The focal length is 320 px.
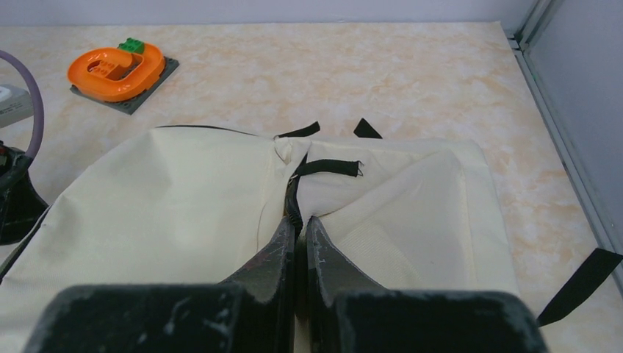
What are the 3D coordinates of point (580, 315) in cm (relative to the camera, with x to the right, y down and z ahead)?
(28.1, 14.3, 32.9)

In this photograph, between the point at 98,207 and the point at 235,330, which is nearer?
the point at 235,330

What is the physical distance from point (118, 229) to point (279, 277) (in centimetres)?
25.0

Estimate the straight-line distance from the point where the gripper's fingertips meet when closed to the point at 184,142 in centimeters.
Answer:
20.3

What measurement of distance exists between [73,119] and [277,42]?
1.179 ft

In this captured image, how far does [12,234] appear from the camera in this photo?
333 millimetres

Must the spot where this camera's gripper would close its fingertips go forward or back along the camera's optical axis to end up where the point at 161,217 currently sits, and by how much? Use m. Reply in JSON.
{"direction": "forward", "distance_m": 0.135}

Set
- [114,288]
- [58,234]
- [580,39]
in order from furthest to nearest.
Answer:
[580,39] → [58,234] → [114,288]

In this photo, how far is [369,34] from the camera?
57.8 cm

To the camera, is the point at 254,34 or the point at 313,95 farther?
the point at 254,34

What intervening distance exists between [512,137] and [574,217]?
5.05 inches

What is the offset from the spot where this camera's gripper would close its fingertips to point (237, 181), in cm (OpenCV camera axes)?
(-6.6, -1.8, 14.9)

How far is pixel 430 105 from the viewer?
48.5cm

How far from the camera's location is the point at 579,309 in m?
0.331

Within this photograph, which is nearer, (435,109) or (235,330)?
(235,330)

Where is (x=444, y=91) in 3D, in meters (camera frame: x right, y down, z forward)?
(0.209, -0.137, 0.498)

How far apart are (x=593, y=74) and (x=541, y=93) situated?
0.337 ft

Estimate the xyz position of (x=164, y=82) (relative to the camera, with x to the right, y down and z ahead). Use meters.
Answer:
(-0.249, -0.161, 0.531)

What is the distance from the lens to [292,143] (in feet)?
0.998

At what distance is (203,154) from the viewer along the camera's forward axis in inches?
11.90

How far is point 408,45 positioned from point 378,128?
200mm

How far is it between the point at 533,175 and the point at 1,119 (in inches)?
23.88

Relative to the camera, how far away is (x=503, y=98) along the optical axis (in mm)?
486

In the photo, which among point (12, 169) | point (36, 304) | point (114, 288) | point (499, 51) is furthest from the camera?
point (499, 51)

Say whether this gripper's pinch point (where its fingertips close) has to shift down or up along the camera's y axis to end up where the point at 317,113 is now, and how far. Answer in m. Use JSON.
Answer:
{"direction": "up", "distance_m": 0.119}

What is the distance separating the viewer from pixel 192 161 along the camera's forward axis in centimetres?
30.0

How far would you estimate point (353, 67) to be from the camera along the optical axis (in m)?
0.535
